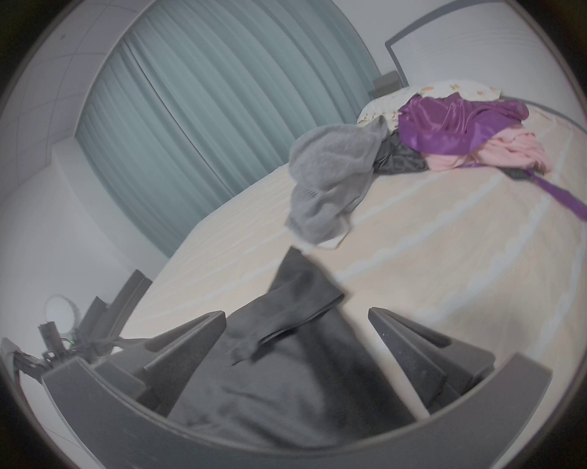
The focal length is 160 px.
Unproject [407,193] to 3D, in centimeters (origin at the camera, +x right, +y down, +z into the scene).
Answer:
(16.6, -5.9, 19.5)

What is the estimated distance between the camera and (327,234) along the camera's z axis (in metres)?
0.20

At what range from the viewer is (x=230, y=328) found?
0.517 ft

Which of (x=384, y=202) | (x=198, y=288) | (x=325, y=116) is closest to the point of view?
(x=384, y=202)

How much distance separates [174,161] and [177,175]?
0.476 ft

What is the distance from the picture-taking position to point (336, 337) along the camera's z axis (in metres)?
0.10

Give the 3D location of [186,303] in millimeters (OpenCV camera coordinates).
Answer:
(-248, 162, 308)

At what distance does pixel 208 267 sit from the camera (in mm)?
390

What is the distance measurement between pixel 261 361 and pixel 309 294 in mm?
79

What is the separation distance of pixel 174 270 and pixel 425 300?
0.83m

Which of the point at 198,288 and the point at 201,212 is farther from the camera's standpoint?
the point at 201,212

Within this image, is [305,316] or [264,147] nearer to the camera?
[305,316]

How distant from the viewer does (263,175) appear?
53.89 inches

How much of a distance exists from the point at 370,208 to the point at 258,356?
9.12 inches

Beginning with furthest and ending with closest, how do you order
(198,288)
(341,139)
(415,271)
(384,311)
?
1. (198,288)
2. (341,139)
3. (415,271)
4. (384,311)

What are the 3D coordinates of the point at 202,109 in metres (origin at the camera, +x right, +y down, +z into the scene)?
(-0.768, -1.062, 1.014)

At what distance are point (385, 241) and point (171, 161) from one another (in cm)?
186.9

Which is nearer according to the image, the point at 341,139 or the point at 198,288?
the point at 341,139

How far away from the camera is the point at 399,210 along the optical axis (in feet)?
0.60

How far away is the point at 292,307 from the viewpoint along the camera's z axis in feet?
0.46

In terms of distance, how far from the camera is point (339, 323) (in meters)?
0.11

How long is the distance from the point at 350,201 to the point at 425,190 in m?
0.11

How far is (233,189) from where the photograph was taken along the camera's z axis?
144.3 cm
